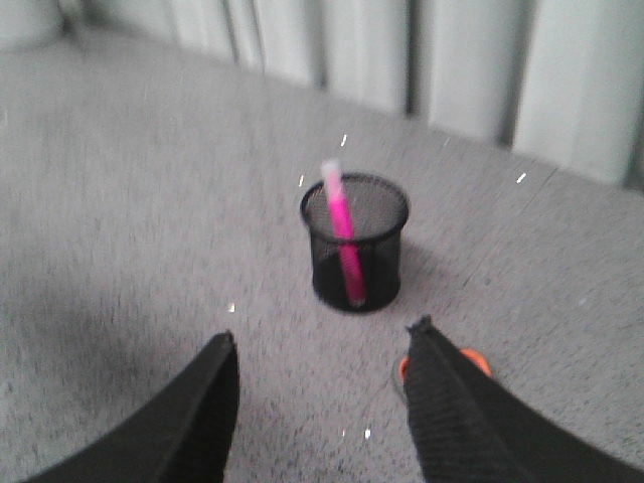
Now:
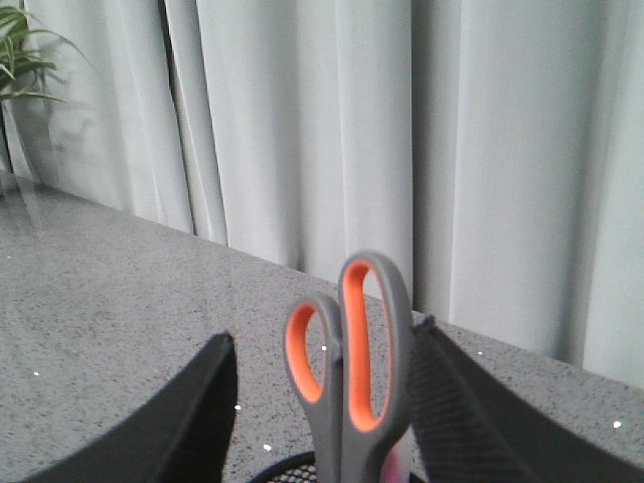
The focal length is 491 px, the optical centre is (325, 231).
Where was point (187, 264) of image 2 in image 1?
[237, 87]
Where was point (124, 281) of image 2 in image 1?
[195, 102]
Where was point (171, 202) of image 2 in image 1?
[214, 35]
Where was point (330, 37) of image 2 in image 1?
out of view
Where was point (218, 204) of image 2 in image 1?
[255, 36]
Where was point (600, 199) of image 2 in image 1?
[532, 28]
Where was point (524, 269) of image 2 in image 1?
[481, 80]
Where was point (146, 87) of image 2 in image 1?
out of view
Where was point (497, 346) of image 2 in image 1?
[460, 135]
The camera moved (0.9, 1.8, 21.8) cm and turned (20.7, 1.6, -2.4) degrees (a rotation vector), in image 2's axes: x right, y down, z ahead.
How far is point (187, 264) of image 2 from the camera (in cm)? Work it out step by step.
Same point in image 1: (237, 87)
Lens distortion: small
Corrected for the turn = (237, 87) rotated by (-20.7, -1.6, 2.4) degrees = (229, 264)
Shift in x = 229 - 187 = 42 px
Pixels from centre = 229 - 325 = -96 px
Depth = (focal length * move right - pixels from centre * move ahead) / shift = (491 * 0.9 - (-96) * 21.8) / 42 = (441.9 - (-2092.8)) / 42 = 2534.7 / 42 = 60.3 cm
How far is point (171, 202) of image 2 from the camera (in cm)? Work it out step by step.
Same point in image 1: (214, 35)
Lens distortion: small
Corrected for the turn = (214, 35) rotated by (-20.7, -1.6, 2.4) degrees = (212, 217)
Shift in x = 212 - 171 = 41 px
Pixels from centre = 212 - 325 = -113 px
Depth = (focal length * move right - pixels from centre * move ahead) / shift = (491 * 0.9 - (-113) * 21.8) / 41 = (441.9 - (-2463.4)) / 41 = 2905.3 / 41 = 70.9 cm
